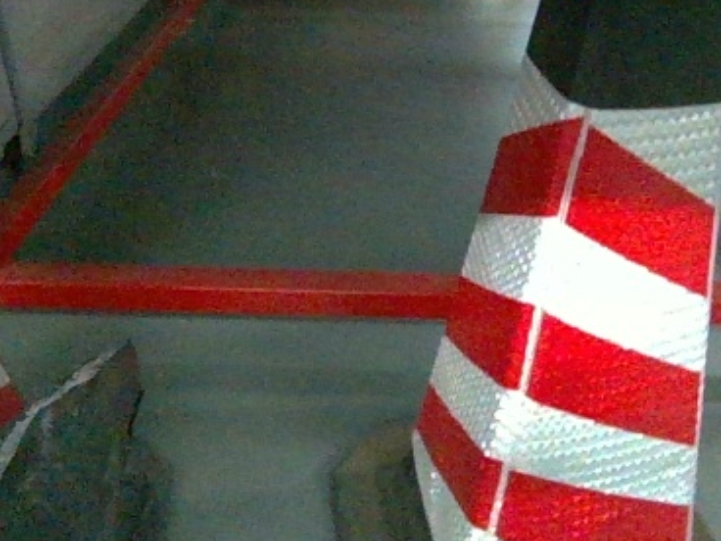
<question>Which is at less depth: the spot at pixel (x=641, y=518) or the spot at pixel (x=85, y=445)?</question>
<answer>spot at pixel (x=85, y=445)</answer>
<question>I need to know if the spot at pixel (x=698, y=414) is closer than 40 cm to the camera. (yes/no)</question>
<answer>No</answer>
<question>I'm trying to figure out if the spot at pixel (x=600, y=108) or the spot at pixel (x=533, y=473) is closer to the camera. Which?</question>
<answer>spot at pixel (x=600, y=108)</answer>
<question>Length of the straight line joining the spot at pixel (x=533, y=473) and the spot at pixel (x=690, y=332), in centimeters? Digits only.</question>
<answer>15.1</answer>
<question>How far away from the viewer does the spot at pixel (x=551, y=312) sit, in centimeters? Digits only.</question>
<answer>51.4</answer>
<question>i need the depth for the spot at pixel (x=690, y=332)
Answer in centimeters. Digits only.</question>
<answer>54.2</answer>
